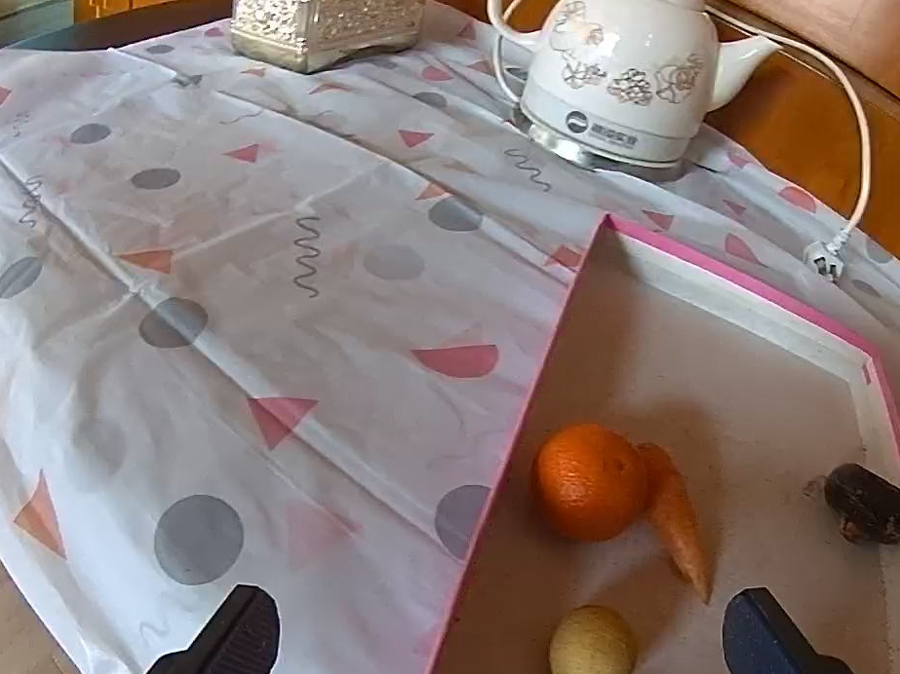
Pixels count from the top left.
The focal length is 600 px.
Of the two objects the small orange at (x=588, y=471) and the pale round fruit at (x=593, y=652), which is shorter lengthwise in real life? The pale round fruit.
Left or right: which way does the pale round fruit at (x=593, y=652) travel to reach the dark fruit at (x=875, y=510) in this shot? Right.
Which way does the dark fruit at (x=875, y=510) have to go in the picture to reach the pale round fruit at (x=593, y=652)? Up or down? Down.
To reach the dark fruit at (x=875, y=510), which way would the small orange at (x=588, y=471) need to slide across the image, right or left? Right.
